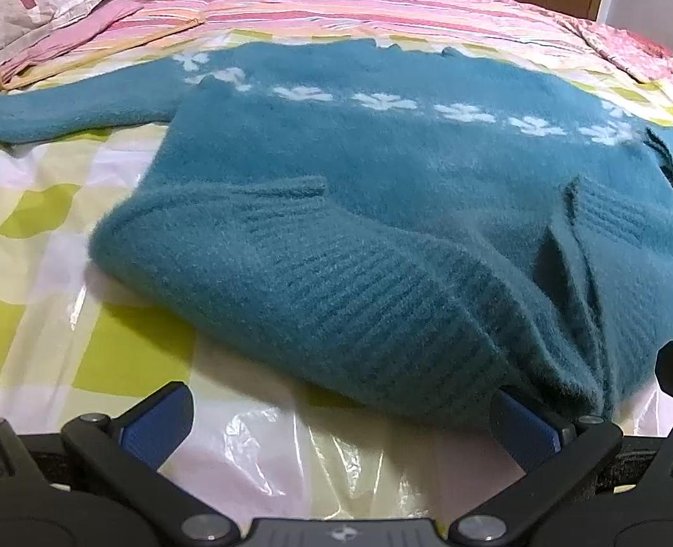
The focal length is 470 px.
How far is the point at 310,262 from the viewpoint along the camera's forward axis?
19.5 cm

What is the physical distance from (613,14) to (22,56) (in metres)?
3.35

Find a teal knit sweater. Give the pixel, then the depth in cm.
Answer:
[389, 182], 29.7 cm

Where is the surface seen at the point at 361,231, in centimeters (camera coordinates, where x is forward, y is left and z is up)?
(21.2, -1.1, 1.9)

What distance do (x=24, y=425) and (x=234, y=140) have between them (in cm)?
22.5

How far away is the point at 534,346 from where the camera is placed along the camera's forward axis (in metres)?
0.14

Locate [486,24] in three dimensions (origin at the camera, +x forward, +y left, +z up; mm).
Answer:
(814, -299, 503)

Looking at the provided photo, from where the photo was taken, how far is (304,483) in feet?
0.56

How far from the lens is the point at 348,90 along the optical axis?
406 mm

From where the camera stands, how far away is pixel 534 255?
0.744ft

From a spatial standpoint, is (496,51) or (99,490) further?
(496,51)

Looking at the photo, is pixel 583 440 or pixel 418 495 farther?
pixel 418 495

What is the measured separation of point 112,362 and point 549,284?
20.2cm

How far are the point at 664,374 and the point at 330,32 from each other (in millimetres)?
659

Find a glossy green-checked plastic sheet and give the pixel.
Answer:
(11, 295)

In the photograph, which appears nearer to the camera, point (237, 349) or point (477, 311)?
point (477, 311)

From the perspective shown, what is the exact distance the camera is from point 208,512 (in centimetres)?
6.2

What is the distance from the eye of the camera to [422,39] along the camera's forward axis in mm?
614

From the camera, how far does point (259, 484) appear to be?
167mm
